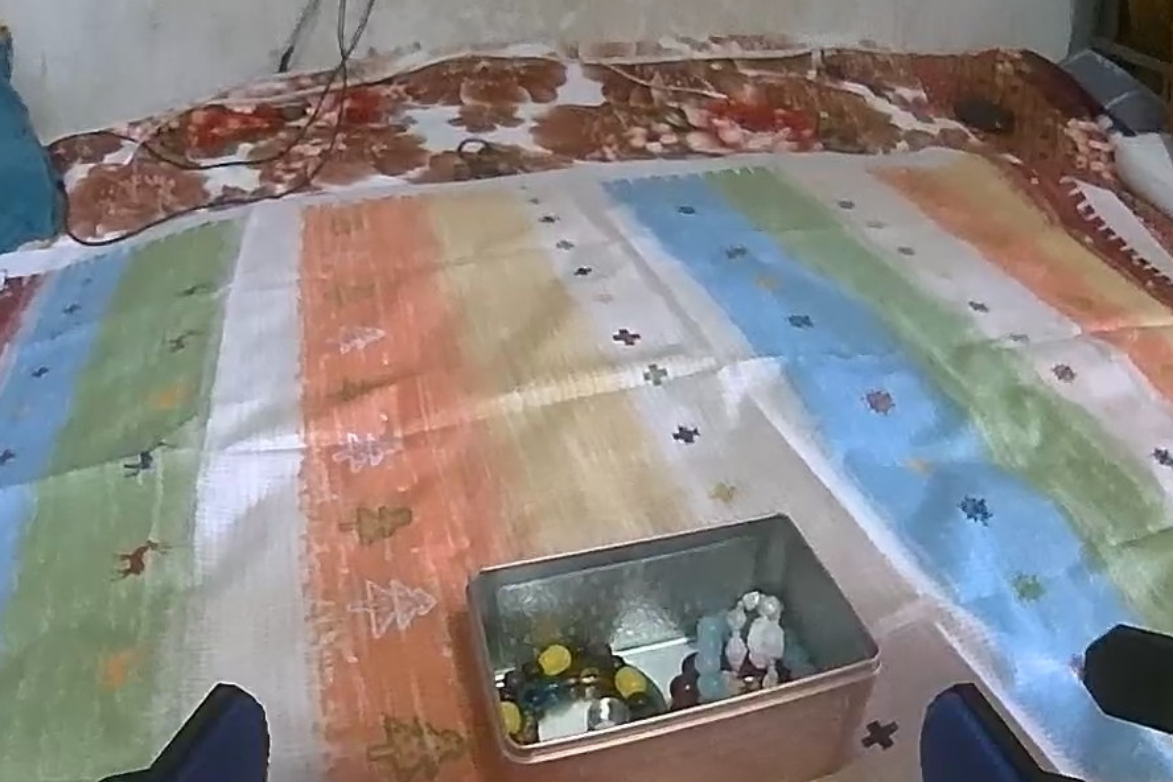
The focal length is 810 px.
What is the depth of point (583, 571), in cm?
33.4
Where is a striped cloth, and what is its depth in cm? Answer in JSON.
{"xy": [527, 392], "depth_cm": 52.3}
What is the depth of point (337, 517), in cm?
43.2
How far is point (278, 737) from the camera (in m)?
0.314
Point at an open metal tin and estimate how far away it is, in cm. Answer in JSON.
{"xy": [686, 776], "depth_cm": 28.0}
